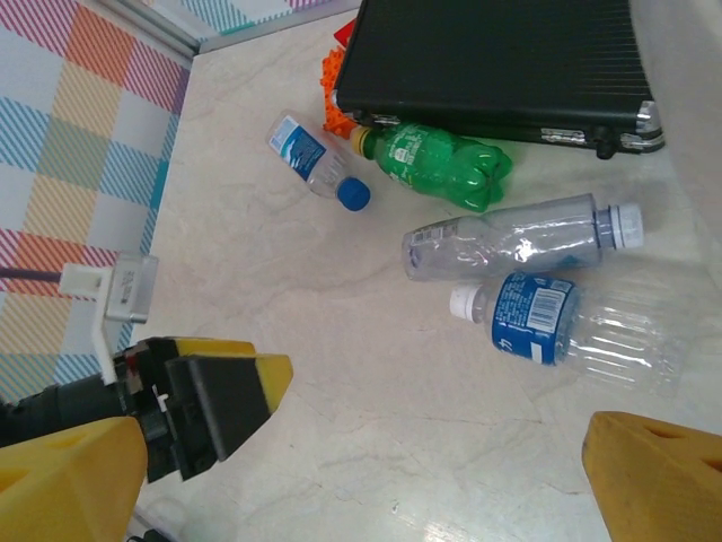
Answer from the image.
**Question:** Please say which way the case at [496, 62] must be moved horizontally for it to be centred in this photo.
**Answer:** left

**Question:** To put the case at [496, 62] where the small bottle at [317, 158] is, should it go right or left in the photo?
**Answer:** left

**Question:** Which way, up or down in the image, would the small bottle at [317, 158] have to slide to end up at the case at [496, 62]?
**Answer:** up

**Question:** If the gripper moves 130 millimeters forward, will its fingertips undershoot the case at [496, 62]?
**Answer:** Yes.

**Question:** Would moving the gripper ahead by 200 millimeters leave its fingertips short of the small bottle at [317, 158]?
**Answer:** Yes.

